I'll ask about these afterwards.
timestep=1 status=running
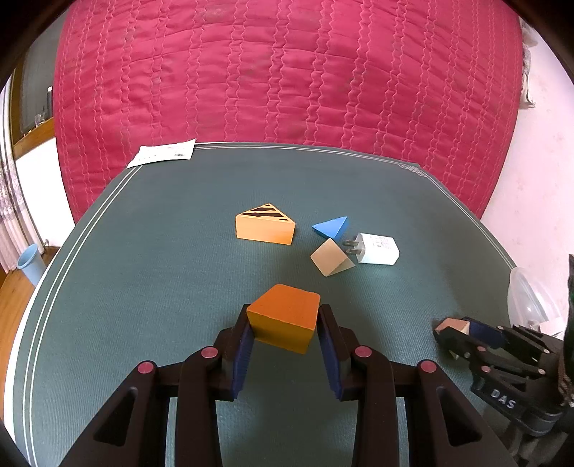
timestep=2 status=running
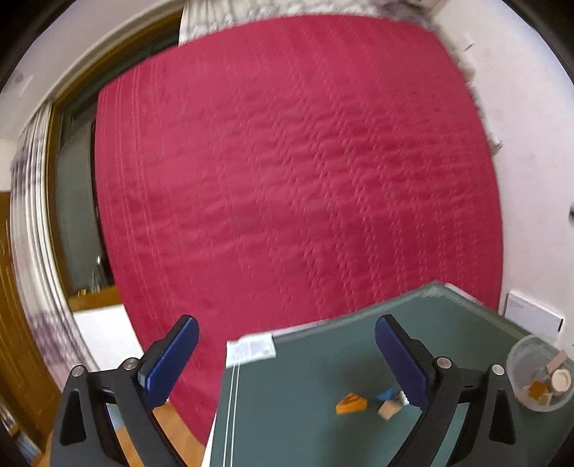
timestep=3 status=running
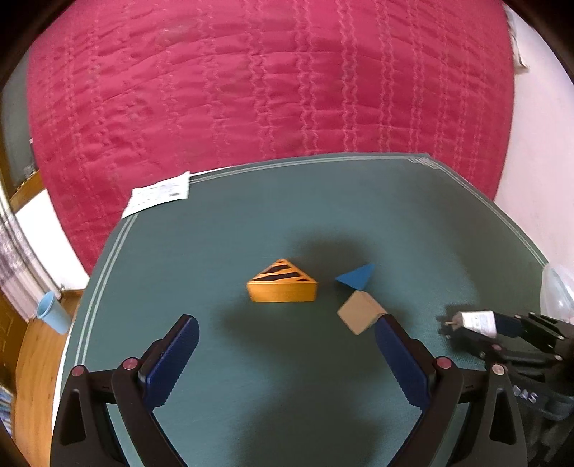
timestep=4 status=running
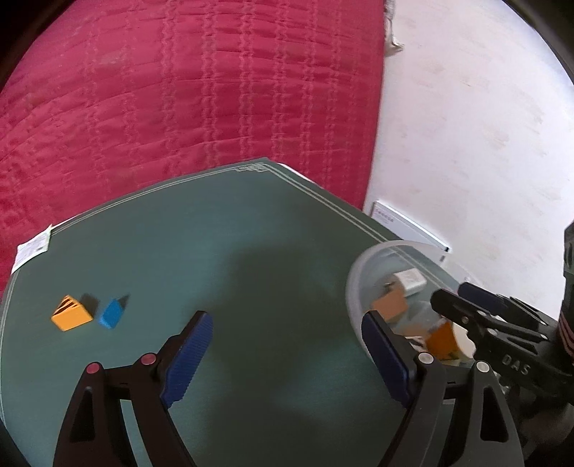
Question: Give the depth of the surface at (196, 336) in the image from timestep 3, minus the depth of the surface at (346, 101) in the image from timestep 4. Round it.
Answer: -52 cm

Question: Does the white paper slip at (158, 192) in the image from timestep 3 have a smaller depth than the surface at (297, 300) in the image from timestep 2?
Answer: yes

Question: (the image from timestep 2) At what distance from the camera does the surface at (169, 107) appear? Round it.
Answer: ~56 cm

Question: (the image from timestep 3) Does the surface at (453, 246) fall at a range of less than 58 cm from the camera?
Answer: yes

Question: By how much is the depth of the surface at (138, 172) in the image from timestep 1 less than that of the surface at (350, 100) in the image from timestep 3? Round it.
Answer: 7 cm

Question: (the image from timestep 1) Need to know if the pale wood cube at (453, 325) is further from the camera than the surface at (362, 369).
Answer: yes

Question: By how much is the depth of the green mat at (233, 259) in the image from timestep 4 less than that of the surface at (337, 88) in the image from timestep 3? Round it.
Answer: 10 cm

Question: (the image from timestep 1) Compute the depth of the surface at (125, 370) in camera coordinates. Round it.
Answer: ~11 cm

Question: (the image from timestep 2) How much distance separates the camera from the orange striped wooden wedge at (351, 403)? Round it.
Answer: ~32 cm

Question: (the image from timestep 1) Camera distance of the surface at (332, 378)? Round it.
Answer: ~8 cm

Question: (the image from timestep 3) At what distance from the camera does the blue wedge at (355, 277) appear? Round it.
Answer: ~19 cm

